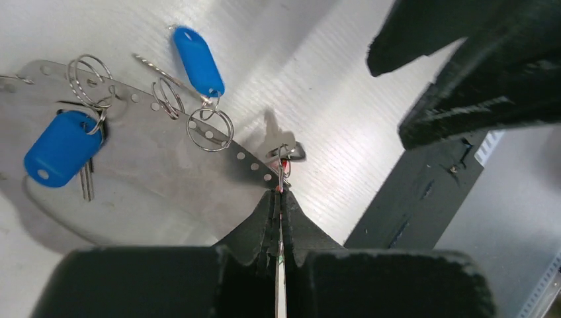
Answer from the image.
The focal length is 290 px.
How long is the blue-tagged key near (65, 147), measured along its longest visible side?
A. 2.5 inches B. 4.1 inches C. 1.6 inches
=> C
How far away from the viewer does the blue-tagged key near (65, 147) sit?
A. 2.9 inches B. 11.2 inches C. 5.7 inches
=> C
